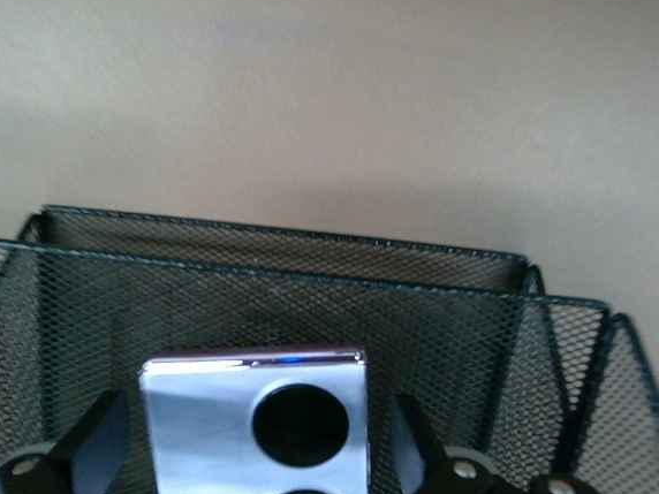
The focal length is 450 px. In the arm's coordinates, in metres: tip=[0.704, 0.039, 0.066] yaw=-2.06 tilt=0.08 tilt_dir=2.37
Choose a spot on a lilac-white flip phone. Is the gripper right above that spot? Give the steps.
Lilac-white flip phone: at (262, 431)
Spot straight below the gripper: (263, 404)
Gap right in the picture ≈ 0.000 m
Gap up in the picture ≈ 0.001 m
Picture right, in the arm's axes = (cos(yaw), sin(yaw)) = (cos(-2.06), sin(-2.06)) = (-0.470, -0.883)
Picture up, in the arm's axes = (-sin(yaw), cos(yaw)) = (0.883, -0.470)
Move = gap right × picture right + gap up × picture up = 0.000 × (-0.470, -0.883) + 0.001 × (0.883, -0.470) = (0.001, 0.000) m
Target = tip + move = (0.704, 0.039) + (0.001, 0.000) = (0.705, 0.039) m
Length of the move = √(0.001² + 0.000²) = 0.001 m
Lined up (within 0.02 m)? 0.001 < 0.02, so yes
